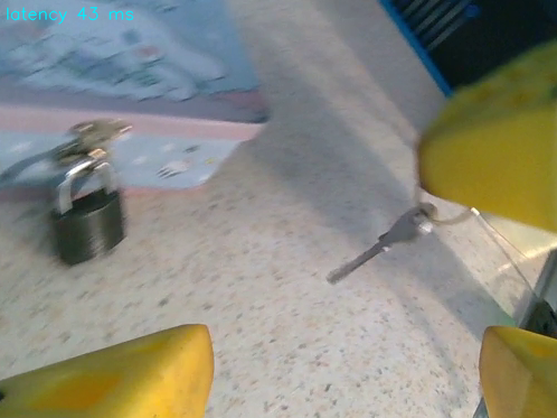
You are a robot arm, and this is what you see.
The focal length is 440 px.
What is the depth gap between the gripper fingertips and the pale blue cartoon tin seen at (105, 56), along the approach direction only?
Only counting the approach direction, the pale blue cartoon tin seen at (105, 56) is forward of the fingertip plane by 12.0 cm.

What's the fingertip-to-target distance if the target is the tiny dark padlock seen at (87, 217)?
From the end effector fingertips to the tiny dark padlock seen at (87, 217) it is 15.0 cm.

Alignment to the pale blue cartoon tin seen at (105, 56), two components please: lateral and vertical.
The gripper is lined up with the pale blue cartoon tin seen at (105, 56) once it moves 10.2 cm to the left and 4.0 cm up.

